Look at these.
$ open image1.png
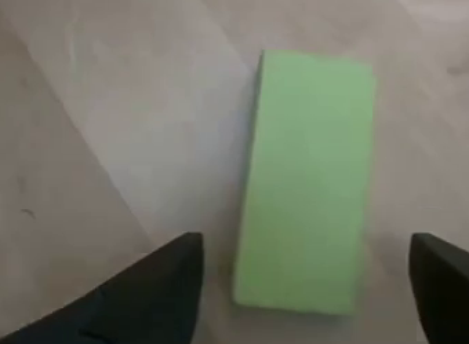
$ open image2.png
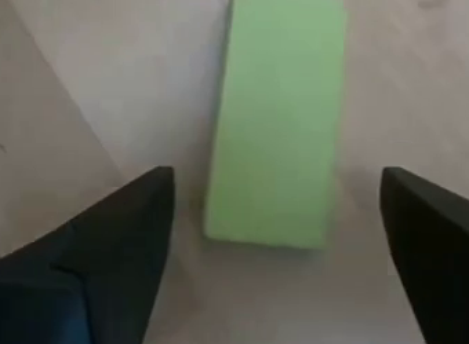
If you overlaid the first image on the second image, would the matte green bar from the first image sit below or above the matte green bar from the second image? Below
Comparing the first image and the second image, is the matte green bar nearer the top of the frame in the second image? Yes
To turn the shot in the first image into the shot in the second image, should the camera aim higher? No
